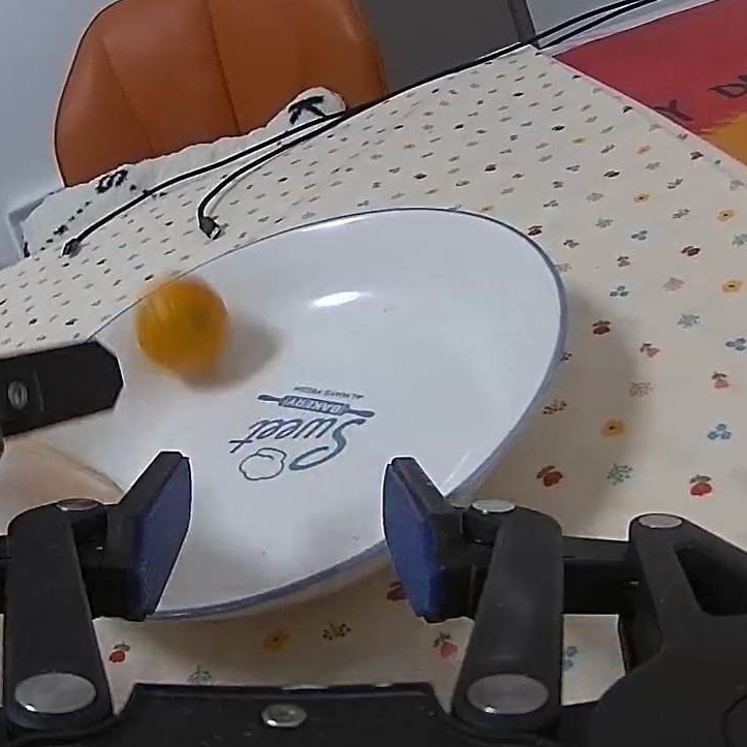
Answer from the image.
> To drag the orange at pixel (178, 315) away from the centre of the photo, which way should it be pulled, right or left?
Options: right | left
left
> Scanning this image left to right, as in English, would you reach the orange at pixel (178, 315) after or before the centre?
Options: after | before
before
